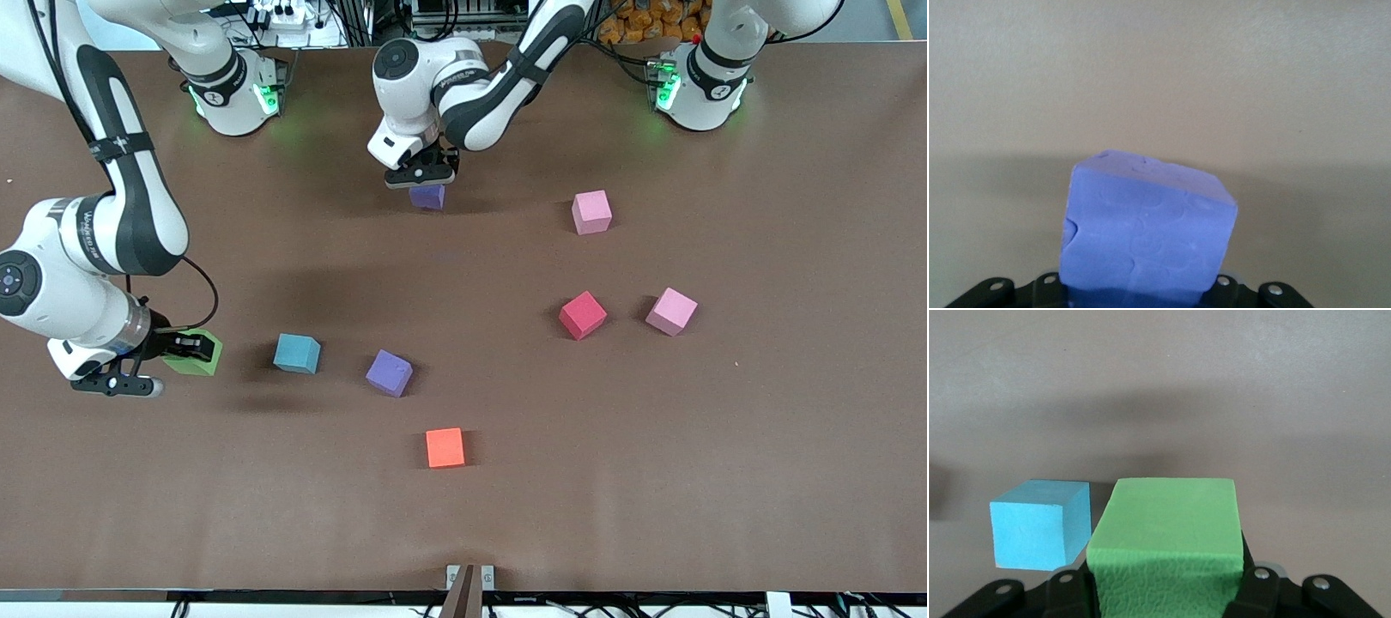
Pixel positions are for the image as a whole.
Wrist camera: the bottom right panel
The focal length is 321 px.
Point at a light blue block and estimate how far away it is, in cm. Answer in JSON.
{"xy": [1036, 532], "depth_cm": 25.9}
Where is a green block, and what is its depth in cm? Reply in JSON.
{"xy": [1167, 527], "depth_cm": 12.6}
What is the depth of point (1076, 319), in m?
0.286
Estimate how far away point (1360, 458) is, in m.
0.290
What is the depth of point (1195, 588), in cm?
11.4
